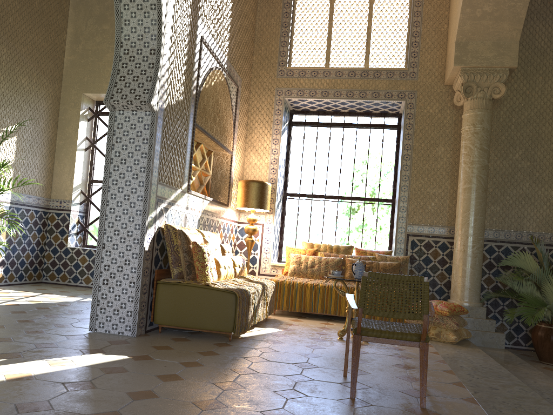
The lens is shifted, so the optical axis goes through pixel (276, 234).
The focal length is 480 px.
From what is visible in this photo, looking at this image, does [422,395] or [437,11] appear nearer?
[422,395]

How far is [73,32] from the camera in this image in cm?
1251

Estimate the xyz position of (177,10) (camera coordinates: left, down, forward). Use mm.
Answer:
(1462, -3316, 7093)

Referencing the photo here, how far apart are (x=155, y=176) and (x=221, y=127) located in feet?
10.4

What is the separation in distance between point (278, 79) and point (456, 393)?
28.3 ft

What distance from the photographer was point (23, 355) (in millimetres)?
5105

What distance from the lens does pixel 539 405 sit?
4.84 m

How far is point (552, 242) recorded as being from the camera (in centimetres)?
1023

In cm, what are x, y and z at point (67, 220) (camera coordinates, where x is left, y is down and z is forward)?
(538, -36, 1228)

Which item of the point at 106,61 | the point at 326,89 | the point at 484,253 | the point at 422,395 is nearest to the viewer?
the point at 422,395

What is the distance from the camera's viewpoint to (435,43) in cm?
1086

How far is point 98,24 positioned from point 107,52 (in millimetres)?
794

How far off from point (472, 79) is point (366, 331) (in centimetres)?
716

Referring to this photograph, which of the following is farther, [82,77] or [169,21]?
[82,77]

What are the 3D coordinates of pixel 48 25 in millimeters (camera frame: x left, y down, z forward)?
(5640, -5165, 11848)

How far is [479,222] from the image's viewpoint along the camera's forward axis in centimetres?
966

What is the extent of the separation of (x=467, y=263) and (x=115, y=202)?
22.5 ft

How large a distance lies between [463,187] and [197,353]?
669 centimetres

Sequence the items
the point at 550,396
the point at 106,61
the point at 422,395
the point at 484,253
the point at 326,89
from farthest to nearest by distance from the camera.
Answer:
1. the point at 106,61
2. the point at 326,89
3. the point at 484,253
4. the point at 550,396
5. the point at 422,395

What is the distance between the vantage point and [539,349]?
8.91 metres

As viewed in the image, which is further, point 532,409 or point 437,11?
point 437,11

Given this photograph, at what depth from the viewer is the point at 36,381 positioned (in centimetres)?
424

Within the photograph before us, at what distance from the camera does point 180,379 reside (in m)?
4.68
